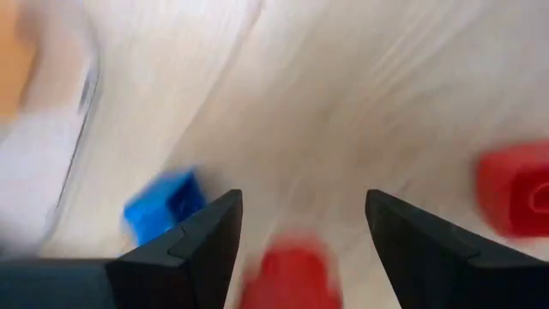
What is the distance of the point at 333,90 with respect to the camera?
0.115 meters

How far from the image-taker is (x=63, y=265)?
35 millimetres

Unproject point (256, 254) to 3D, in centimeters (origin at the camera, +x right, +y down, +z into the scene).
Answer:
(-1.1, 5.2, 14.9)

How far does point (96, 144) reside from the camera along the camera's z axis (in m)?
0.135

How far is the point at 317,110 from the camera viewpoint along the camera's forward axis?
119 millimetres

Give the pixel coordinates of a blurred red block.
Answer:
[291, 270]

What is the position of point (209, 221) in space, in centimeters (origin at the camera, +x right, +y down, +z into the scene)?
(-1.9, 1.8, 7.7)

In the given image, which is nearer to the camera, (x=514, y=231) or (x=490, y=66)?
(x=490, y=66)

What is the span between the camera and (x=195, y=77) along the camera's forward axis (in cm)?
11.9

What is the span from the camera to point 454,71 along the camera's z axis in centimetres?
10.8

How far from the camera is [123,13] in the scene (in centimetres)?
11.2

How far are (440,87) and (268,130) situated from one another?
73mm

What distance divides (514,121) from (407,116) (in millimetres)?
42

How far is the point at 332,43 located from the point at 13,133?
0.521 ft

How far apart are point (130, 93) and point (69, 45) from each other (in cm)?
3.1

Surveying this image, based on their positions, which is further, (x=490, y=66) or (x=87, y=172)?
(x=87, y=172)

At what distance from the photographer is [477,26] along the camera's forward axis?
0.334ft
